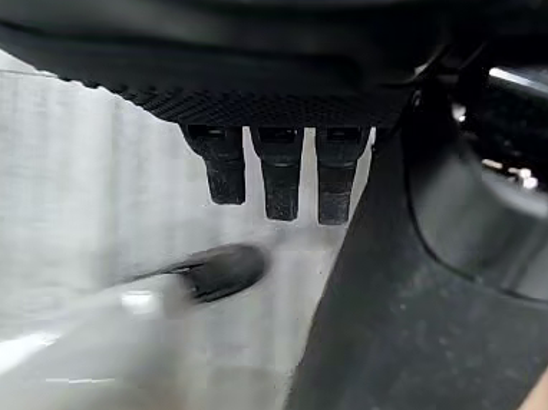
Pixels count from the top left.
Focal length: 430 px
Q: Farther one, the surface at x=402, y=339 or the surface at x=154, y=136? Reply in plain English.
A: Between the surface at x=402, y=339 and the surface at x=154, y=136, the more distant from the lens is the surface at x=154, y=136.
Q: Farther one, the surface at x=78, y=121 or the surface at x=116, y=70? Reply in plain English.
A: Between the surface at x=78, y=121 and the surface at x=116, y=70, the more distant from the lens is the surface at x=78, y=121.
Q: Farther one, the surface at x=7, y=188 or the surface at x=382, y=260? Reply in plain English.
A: Between the surface at x=7, y=188 and the surface at x=382, y=260, the more distant from the lens is the surface at x=7, y=188.
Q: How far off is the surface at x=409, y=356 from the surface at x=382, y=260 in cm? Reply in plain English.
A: The distance of the surface at x=382, y=260 from the surface at x=409, y=356 is about 1.7cm.
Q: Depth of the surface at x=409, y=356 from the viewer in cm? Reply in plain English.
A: The surface at x=409, y=356 has a depth from the camera of 6.8cm.
